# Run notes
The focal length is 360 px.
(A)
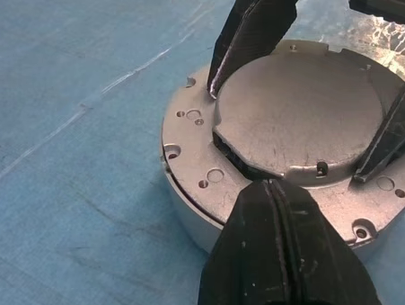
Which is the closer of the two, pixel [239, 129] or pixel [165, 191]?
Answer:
pixel [239, 129]
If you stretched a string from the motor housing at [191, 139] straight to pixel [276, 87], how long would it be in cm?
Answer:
3.4 centimeters
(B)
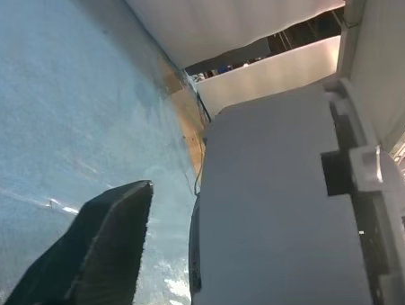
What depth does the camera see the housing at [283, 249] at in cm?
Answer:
6.7 centimeters
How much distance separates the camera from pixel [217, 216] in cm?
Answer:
7.3 centimeters
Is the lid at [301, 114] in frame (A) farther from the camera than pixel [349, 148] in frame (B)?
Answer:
yes
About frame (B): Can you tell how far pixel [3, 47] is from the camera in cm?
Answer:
23.2 centimeters
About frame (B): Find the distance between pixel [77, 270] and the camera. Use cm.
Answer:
6.6 centimeters
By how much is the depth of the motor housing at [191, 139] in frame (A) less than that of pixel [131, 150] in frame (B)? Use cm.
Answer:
25.0 centimeters
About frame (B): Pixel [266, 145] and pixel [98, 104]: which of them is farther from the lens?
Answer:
pixel [98, 104]
